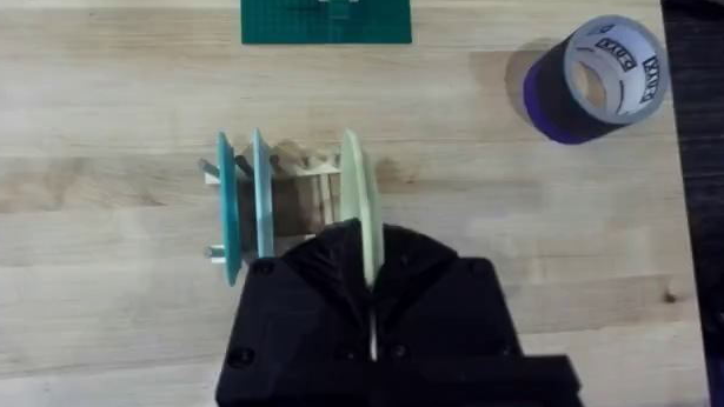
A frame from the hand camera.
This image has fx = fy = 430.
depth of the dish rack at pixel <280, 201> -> 15.4 in
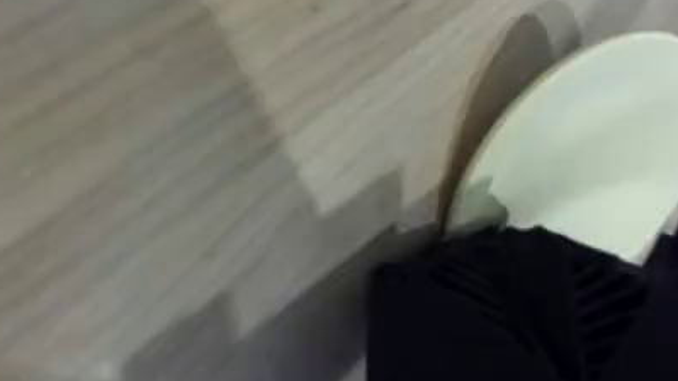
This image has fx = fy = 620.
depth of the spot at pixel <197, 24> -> 3.9 in
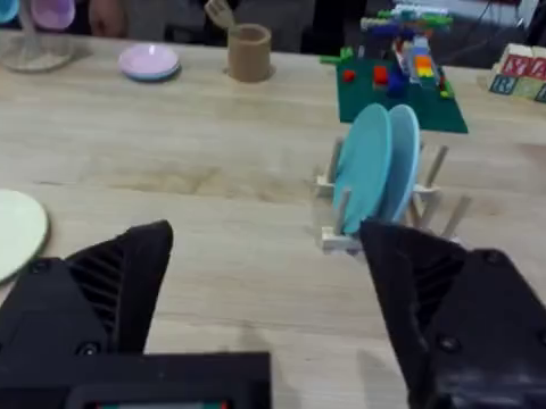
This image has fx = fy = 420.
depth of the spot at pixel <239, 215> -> 16.1 in
